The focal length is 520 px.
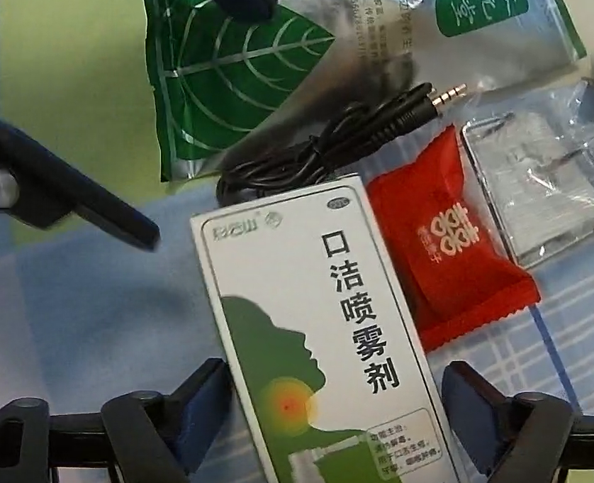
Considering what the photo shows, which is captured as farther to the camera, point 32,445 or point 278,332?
point 278,332

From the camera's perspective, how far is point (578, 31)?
227 mm

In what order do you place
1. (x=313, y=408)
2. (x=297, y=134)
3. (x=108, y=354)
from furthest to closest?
(x=297, y=134), (x=108, y=354), (x=313, y=408)

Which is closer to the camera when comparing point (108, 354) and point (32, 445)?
point (32, 445)

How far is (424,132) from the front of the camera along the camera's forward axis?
0.196 meters

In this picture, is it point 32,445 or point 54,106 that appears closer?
point 32,445

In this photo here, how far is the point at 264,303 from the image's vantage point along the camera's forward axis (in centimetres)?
13.9

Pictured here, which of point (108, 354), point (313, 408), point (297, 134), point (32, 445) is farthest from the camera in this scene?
point (297, 134)

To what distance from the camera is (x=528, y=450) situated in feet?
0.236

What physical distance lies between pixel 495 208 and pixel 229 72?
97 millimetres

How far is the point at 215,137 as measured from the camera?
0.582ft

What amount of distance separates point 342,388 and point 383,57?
110 mm

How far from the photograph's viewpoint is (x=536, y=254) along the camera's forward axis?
0.546ft

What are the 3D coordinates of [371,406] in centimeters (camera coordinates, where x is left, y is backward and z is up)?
(-1.9, -13.3, -4.3)

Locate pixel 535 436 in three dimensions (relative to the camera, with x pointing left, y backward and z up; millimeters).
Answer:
(-38, -76, -32)

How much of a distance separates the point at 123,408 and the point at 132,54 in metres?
0.149

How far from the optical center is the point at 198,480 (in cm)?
14.8

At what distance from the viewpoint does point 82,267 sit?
0.165 meters

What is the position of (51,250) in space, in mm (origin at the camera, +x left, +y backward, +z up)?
(82, -165, -3)

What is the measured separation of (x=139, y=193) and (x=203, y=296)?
0.138 feet

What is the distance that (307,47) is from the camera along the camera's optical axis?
6.54 inches

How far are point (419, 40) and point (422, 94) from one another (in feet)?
0.074

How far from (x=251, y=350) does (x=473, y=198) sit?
7.9 cm
